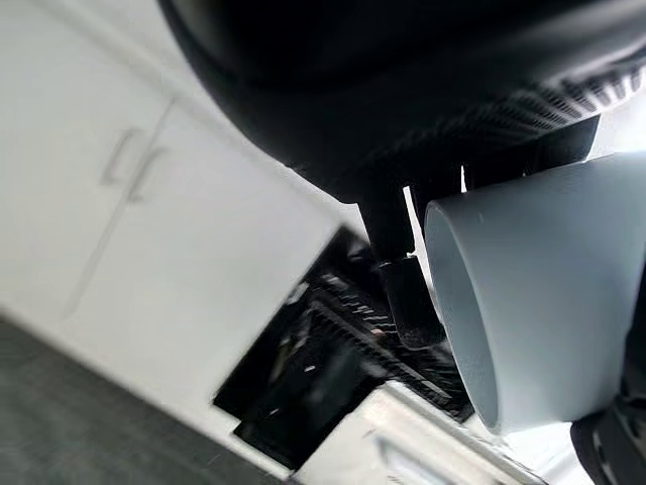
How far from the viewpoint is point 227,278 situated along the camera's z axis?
28.67 inches

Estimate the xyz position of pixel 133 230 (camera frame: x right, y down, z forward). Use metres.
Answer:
(-0.442, -0.050, 0.663)

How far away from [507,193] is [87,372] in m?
0.978

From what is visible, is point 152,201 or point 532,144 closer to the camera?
point 532,144

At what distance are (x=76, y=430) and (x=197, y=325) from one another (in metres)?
0.399

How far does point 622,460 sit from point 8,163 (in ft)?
2.941

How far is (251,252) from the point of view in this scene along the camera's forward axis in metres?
0.715

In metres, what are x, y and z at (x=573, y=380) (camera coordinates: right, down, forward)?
(0.063, 0.033, 0.081)

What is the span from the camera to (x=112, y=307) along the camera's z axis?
0.711 metres

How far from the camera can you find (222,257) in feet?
2.327

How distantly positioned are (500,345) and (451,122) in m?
0.057

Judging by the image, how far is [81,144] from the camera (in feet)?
1.934

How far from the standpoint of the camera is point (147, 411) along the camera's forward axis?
0.800 metres

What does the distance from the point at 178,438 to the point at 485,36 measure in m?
1.060

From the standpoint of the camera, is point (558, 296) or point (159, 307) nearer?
point (558, 296)

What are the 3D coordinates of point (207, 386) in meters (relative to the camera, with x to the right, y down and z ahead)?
(-0.346, 0.351, 0.812)

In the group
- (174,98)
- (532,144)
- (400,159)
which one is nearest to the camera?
(400,159)

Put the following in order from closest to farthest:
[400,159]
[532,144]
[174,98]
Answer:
[400,159] < [532,144] < [174,98]

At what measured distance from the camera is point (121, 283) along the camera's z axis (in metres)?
0.696

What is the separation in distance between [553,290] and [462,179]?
2.33 inches

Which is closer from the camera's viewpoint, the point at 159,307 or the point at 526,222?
the point at 526,222

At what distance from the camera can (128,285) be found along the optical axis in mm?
700

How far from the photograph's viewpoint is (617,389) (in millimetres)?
81
